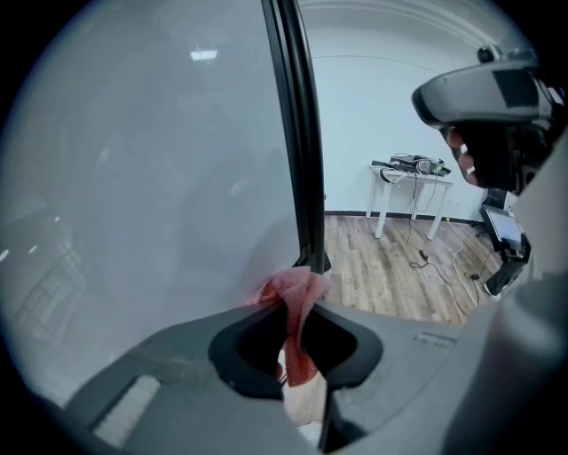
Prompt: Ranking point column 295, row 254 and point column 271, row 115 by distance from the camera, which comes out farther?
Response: point column 295, row 254

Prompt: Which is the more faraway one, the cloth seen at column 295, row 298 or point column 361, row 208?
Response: point column 361, row 208

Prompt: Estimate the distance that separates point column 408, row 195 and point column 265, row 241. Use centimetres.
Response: approximately 233.0 centimeters

